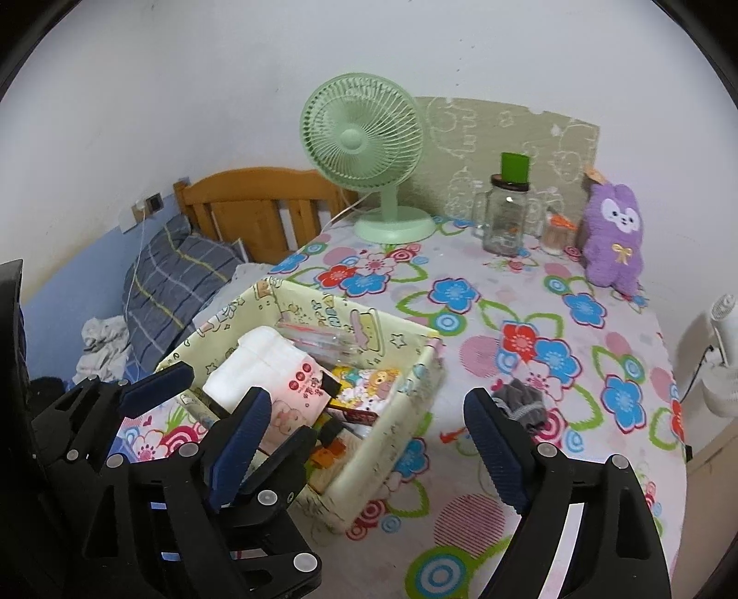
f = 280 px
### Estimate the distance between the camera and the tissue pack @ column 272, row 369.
Looks like 23.3 cm.

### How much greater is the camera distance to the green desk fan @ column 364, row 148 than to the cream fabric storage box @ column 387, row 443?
The gap is 22.2 cm.

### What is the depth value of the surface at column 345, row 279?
About 45.6 cm from the camera.

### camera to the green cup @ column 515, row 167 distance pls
That's 37.4 cm.

